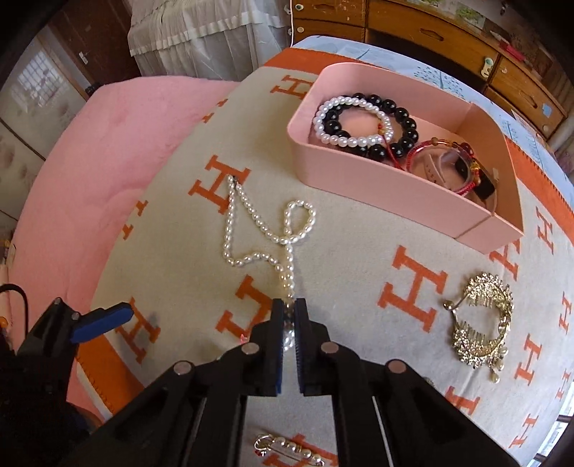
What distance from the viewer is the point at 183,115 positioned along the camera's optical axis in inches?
16.01

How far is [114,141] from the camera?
448 mm

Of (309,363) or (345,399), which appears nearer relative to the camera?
(345,399)

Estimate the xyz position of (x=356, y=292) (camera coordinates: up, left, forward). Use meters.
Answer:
(-0.029, -0.044, 0.135)

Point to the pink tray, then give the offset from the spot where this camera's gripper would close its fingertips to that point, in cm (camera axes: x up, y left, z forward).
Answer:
(377,183), offset (7.6, -5.4, -0.6)

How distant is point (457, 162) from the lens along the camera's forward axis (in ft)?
0.460

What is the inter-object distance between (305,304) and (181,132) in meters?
0.457

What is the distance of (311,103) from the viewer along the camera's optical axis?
143 millimetres

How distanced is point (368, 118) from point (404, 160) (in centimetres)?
5.9

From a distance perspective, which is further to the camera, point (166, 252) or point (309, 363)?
point (166, 252)

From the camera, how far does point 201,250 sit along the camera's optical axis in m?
0.158

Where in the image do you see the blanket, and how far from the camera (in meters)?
(359, 252), 0.142 meters

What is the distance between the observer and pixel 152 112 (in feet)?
1.460

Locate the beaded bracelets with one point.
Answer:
(362, 119)

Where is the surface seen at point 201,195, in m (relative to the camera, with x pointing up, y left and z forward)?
(0.044, 0.073, 0.172)

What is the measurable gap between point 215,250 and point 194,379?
10.5cm

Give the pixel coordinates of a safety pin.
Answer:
(287,449)

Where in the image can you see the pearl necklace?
(258, 234)

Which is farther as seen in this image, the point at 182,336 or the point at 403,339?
the point at 182,336

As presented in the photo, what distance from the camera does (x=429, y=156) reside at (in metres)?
0.135

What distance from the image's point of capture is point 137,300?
15.4 cm

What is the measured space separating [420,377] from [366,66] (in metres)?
0.231
